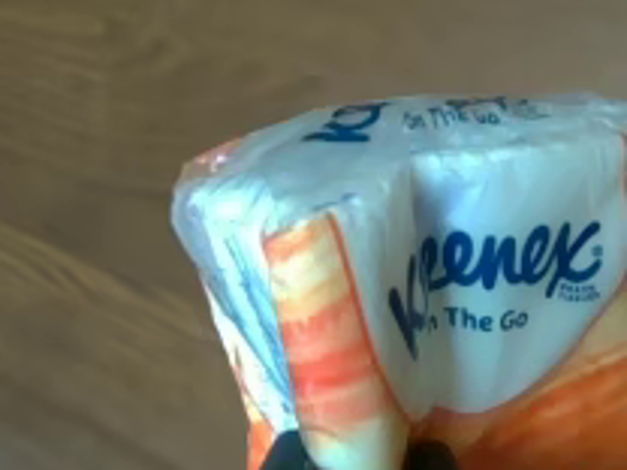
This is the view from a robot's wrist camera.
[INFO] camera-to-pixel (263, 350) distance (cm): 9.4
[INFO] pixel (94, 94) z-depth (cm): 52.0
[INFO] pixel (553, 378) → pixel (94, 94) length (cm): 45.2
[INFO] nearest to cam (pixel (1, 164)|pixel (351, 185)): pixel (351, 185)
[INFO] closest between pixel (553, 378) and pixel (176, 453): pixel (553, 378)
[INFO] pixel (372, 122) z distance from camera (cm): 10.4
